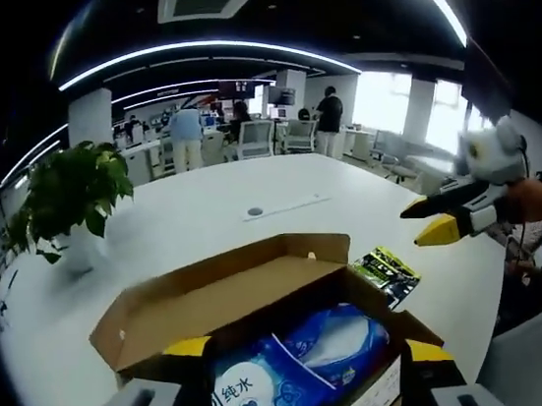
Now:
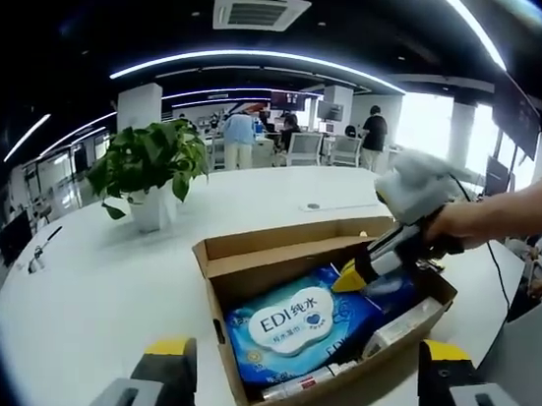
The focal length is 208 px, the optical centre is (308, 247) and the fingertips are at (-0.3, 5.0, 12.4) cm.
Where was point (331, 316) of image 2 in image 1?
[272, 401]
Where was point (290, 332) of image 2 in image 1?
out of view
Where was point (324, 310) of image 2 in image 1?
[261, 395]
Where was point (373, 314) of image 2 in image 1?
[325, 396]
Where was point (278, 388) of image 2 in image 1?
out of view
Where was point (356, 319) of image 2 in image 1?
out of view
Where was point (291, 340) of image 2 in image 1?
out of view
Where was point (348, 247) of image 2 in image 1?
[284, 298]
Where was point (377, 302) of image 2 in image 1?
[330, 377]
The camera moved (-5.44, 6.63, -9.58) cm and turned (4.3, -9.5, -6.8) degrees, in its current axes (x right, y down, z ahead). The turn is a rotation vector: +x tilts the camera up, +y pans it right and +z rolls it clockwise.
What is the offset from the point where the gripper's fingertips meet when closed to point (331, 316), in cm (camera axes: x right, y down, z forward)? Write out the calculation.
Same point in image 1: (272, 401)
Lens distortion: too large to triangulate
Estimated depth ~ 23.9 cm
Right of the camera ~ 2.8 cm
Down from the camera ~ 8.3 cm
Offset = (right, down, depth) - fingertips = (2.8, 8.3, 23.9) - (-0.3, 5.0, 12.4) = (3.1, 3.3, 11.5) cm
Between the fingers? no
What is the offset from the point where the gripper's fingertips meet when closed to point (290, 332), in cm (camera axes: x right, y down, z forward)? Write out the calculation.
Same point in image 1: out of view, so can't triangulate
Estimated depth ~ 22.6 cm
Right of the camera ~ -2.1 cm
Down from the camera ~ 9.9 cm
Offset = (right, down, depth) - fingertips = (-2.1, 9.9, 22.6) - (-0.3, 5.0, 12.4) = (-1.8, 4.9, 10.2) cm
Between the fingers? no
